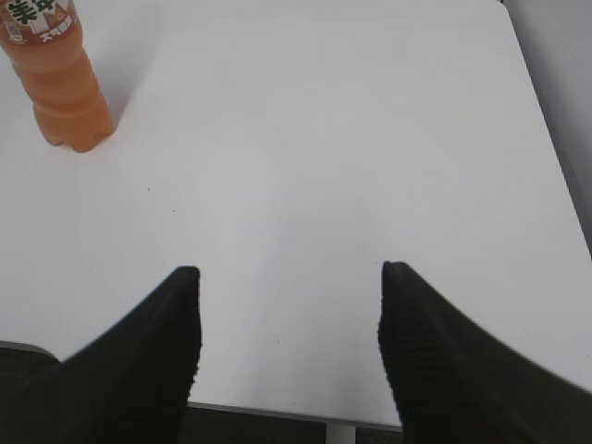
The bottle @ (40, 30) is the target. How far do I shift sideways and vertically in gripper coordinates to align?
Move 17.5cm to the left and 5.2cm up.

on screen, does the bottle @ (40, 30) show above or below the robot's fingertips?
In the camera image, the bottle @ (40, 30) is above the robot's fingertips.

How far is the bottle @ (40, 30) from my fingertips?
31.2cm away.

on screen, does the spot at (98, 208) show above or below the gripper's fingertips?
In the frame, the spot at (98, 208) is above the gripper's fingertips.

